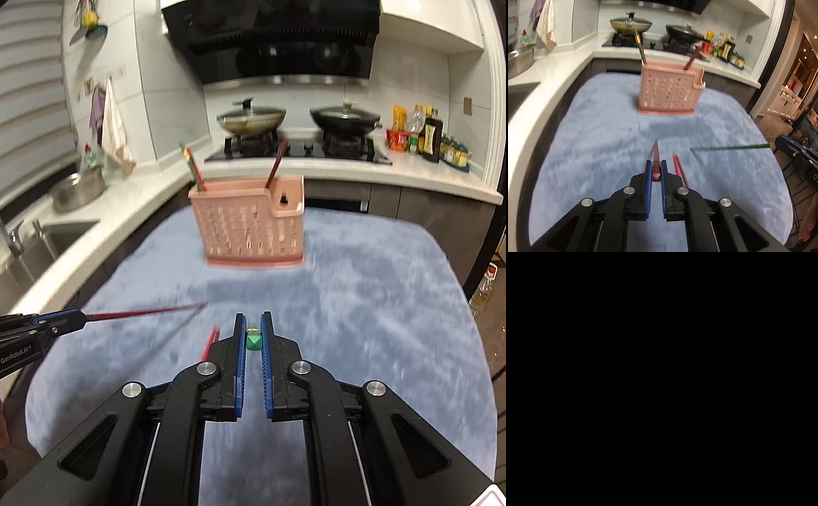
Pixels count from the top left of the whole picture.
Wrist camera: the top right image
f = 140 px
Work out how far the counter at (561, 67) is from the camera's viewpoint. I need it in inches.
The depth is 17 inches.
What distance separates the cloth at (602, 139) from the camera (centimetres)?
Roughly 30 centimetres from the viewpoint.
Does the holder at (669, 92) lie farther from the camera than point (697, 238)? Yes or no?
Yes.
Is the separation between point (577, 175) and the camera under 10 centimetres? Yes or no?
No.
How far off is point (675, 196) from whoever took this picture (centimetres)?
Somewhere near 7 centimetres.
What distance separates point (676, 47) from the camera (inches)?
It's roughly 37 inches from the lens.
